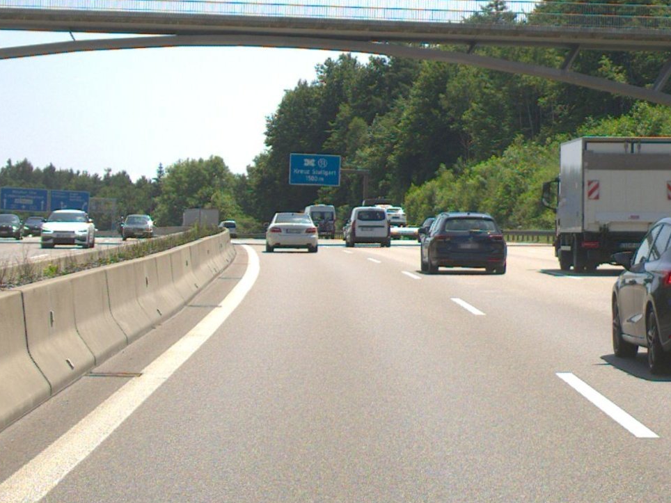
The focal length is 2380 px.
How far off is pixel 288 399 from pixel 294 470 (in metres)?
4.90

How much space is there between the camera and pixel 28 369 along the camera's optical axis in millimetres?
17395

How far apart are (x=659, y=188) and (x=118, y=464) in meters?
41.4

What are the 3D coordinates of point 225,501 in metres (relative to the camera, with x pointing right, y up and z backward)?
(-0.56, -1.26, -12.15)

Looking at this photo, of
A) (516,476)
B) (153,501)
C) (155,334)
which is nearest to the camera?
(153,501)

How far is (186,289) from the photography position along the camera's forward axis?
110ft

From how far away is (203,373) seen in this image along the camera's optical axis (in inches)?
822

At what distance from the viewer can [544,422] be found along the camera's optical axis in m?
16.7

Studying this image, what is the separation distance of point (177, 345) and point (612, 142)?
30.2 metres

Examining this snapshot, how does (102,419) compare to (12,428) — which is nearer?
(12,428)

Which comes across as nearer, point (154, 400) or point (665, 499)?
point (665, 499)

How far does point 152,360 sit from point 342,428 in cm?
674

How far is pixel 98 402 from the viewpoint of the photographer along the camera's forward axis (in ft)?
59.1

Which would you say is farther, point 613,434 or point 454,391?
point 454,391

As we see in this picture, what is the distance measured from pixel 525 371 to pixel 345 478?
868 cm

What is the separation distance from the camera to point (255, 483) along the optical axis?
13.1 m

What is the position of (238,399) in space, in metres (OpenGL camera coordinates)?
(-0.75, -1.14, -18.42)

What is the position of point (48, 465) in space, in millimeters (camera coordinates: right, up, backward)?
(-1648, -1220, -13740)

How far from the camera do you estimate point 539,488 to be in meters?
12.8

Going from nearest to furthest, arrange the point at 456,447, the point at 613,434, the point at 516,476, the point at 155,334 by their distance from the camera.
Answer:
the point at 516,476 → the point at 456,447 → the point at 613,434 → the point at 155,334

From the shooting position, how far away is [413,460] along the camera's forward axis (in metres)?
14.2

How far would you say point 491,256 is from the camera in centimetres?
5339

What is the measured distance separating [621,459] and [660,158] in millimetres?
40405
